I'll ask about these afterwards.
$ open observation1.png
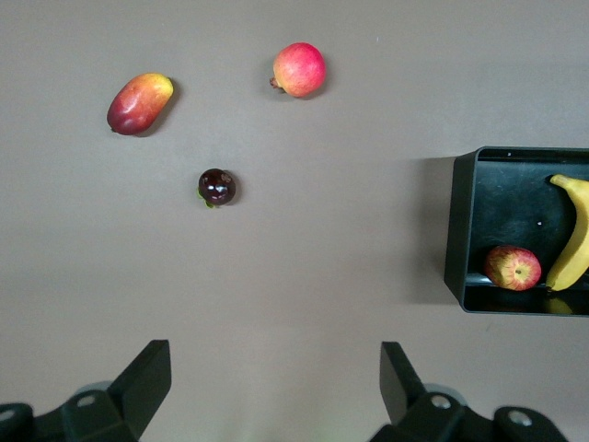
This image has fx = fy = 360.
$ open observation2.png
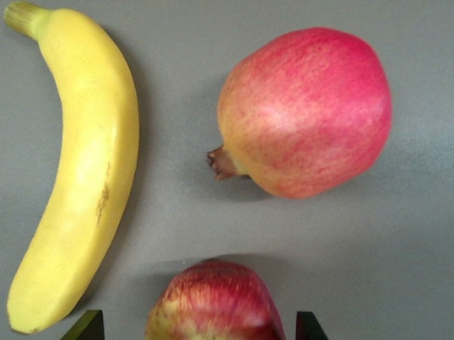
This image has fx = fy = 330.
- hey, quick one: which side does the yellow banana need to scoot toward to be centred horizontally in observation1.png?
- left
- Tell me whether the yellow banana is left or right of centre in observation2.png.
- left
